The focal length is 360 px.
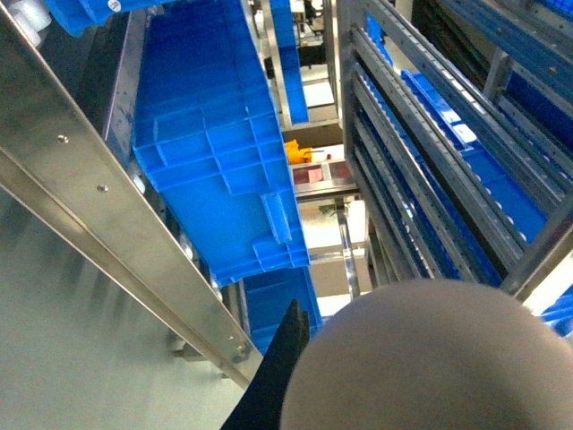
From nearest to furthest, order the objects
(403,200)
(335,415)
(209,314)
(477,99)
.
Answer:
(335,415)
(209,314)
(477,99)
(403,200)

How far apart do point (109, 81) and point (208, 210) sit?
0.19 metres

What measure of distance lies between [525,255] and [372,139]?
84.4cm

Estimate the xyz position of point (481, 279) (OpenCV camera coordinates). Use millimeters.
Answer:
(381, 114, 730)

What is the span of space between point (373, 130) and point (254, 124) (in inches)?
38.62

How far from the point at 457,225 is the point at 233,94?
646 mm

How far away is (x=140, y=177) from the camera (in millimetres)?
402

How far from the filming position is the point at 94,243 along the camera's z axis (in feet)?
1.24

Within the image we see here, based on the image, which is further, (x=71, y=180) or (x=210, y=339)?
(x=210, y=339)

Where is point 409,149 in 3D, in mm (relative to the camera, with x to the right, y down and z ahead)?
(333, -215, 1040)

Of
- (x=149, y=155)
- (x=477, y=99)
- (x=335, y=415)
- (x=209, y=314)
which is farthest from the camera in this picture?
(x=477, y=99)

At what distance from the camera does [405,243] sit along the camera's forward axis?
3.664 feet

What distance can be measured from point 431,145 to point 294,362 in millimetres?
848

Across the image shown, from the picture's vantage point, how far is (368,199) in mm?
1403

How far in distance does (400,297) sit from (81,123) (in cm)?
29.1

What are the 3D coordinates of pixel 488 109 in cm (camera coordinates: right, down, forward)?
(34.6, -20.3, 63.7)

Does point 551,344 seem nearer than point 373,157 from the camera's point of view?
Yes

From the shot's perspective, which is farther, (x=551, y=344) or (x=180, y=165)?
(x=180, y=165)

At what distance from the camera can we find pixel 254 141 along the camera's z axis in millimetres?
403

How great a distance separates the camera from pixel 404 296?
0.08 m

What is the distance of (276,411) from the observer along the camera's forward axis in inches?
3.16

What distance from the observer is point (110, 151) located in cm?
30.7

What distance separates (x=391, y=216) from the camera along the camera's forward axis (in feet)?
4.00
